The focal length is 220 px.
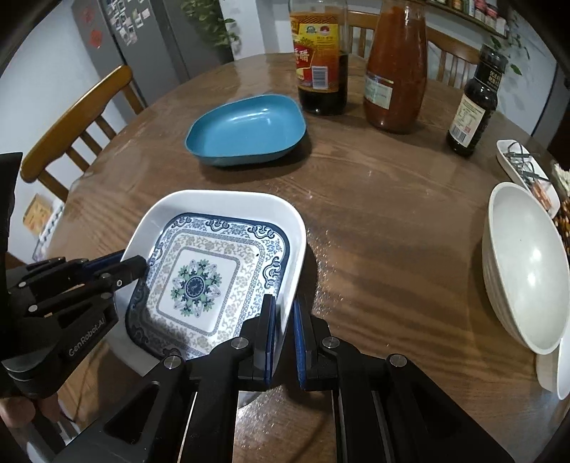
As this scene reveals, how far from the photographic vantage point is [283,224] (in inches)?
6.06

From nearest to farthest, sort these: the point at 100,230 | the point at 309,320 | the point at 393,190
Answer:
the point at 309,320
the point at 393,190
the point at 100,230

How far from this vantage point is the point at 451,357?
4.35 inches

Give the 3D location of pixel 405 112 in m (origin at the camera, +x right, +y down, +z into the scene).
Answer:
(0.136, -0.146, 0.183)

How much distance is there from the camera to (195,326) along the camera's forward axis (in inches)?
5.36

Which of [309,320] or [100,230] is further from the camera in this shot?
[100,230]

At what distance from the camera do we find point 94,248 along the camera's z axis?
0.635 ft

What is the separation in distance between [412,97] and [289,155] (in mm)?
156

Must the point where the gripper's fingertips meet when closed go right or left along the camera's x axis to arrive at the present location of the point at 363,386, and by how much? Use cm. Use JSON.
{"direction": "right", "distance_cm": 2.3}

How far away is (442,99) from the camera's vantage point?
0.888ft

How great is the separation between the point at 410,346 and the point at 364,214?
0.110 m

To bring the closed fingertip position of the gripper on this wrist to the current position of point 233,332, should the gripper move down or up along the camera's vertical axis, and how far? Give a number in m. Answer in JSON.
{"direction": "down", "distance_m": 0.021}

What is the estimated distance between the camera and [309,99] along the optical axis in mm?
227

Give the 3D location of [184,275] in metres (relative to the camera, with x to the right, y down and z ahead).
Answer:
(-0.075, 0.024, 0.154)

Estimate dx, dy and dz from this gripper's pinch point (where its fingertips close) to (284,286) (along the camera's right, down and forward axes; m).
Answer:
(-0.001, -0.010, 0.005)

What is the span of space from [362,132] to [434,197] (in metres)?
0.113

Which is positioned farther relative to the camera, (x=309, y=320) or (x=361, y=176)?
(x=361, y=176)

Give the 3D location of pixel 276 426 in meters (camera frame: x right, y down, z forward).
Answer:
(-0.004, 0.120, 0.108)

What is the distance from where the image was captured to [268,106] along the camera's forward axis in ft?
0.805

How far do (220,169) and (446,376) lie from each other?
279 mm

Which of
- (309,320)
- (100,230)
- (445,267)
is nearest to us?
(309,320)

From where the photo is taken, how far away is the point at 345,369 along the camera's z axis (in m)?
0.063

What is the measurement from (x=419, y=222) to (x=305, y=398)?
0.164 metres

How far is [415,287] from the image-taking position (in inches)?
5.51

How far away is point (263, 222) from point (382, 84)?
19.1cm

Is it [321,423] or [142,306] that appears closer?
[321,423]

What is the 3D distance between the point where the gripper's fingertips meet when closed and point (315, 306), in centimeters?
2.6
